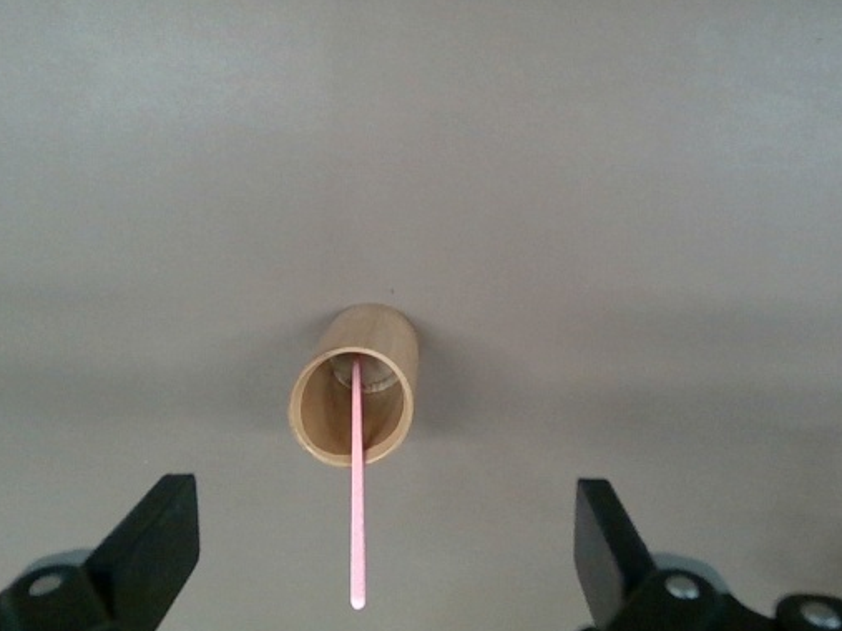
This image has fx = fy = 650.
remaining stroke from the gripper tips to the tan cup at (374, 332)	28.4 cm
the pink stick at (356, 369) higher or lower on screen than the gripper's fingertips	higher
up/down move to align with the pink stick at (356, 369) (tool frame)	6.0 cm down
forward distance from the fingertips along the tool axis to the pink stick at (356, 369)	31.9 cm
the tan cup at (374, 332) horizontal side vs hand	left
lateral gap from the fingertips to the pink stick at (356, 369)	4.6 cm left
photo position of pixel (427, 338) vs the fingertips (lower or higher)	higher
